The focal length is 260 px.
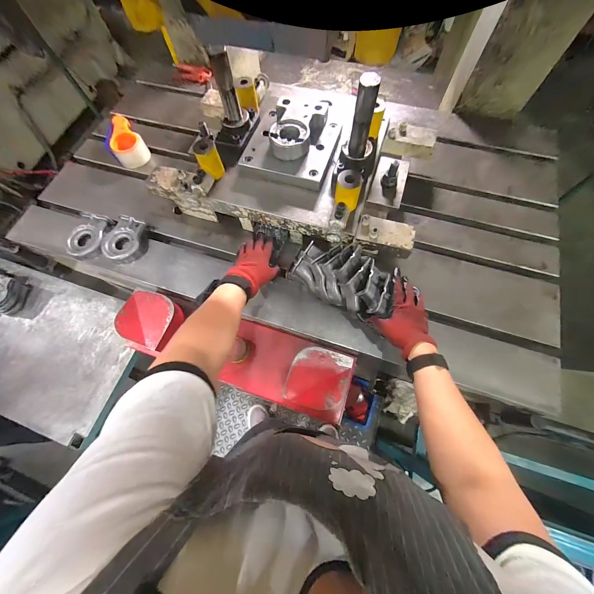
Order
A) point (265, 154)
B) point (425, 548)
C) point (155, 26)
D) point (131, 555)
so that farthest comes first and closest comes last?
point (265, 154) > point (155, 26) > point (425, 548) > point (131, 555)

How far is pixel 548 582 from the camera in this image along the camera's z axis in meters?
0.203

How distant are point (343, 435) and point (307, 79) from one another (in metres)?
1.795

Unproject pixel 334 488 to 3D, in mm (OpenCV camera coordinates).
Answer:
(35, 179, 239)

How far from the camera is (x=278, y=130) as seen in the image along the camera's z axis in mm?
594

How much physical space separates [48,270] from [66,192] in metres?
0.252

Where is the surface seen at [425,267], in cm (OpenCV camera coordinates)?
(30.7, -7.1, 61.4)

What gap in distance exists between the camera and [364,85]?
0.458m

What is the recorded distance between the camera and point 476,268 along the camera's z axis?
589 millimetres

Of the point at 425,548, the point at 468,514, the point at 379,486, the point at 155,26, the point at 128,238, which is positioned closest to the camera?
the point at 425,548

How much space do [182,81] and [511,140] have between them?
3.767 ft

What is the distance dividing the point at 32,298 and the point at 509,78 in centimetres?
180.6

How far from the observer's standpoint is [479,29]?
2.541ft

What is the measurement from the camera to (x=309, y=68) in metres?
1.384

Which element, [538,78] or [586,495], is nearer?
[538,78]

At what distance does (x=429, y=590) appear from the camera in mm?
173

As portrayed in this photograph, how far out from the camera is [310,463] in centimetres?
25.3

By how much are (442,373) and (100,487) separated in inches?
16.40

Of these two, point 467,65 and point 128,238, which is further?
point 467,65

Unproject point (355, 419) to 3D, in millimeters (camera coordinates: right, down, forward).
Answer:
(261, 550, 1153)

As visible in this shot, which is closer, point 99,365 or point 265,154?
point 265,154

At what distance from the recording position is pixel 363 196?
1.948ft

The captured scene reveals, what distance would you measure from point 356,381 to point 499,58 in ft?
3.776
